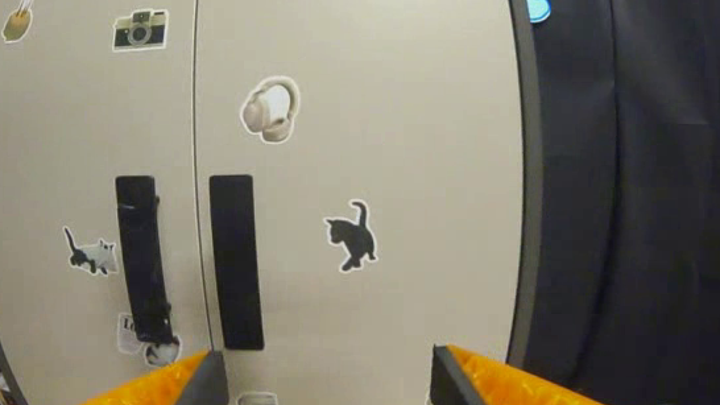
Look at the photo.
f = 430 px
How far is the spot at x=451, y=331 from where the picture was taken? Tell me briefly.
Its depth is about 33.9 centimetres.
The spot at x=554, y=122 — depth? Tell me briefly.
93.4 centimetres from the camera.
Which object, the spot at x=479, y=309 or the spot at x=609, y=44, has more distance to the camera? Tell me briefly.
The spot at x=609, y=44 is further away.
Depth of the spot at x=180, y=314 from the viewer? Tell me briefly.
Roughly 31.6 centimetres.
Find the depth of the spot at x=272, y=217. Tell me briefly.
31.0 centimetres, roughly.
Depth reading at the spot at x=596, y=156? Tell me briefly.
The camera is 95.0 centimetres from the spot at x=596, y=156.
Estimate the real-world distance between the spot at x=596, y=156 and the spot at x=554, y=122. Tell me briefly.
Around 15.9 centimetres.
